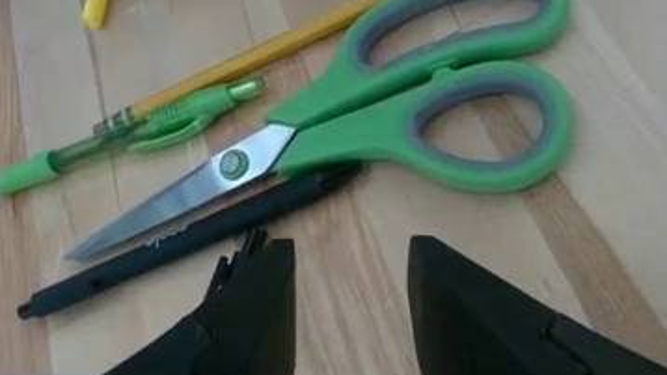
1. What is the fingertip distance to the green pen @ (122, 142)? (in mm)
Around 155 millimeters, I'd say.
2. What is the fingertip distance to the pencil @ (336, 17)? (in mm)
Around 126 millimeters, I'd say.
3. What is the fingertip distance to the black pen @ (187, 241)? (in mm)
Around 109 millimeters, I'd say.
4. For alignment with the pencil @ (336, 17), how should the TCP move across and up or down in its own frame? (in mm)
You'd move 1 millimeter right and 31 millimeters up.
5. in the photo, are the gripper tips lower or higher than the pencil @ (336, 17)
The gripper tips are lower in the photo.
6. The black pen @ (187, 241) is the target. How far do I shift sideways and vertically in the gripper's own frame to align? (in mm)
Go 50 millimeters left and 40 millimeters down.
